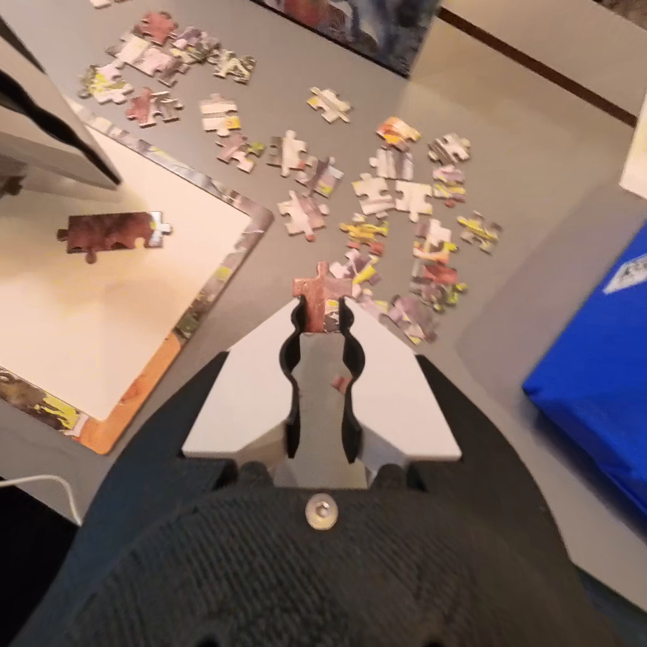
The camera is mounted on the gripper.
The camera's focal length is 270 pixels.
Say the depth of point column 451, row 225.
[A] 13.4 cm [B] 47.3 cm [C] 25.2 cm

[C] 25.2 cm

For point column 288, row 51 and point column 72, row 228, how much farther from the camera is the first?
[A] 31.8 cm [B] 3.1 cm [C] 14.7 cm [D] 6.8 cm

[D] 6.8 cm

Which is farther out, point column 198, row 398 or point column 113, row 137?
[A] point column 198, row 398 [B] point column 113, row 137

[B] point column 113, row 137

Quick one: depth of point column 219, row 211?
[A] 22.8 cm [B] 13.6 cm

[A] 22.8 cm

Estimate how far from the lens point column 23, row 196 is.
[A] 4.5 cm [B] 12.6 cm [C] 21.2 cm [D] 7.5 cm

[C] 21.2 cm

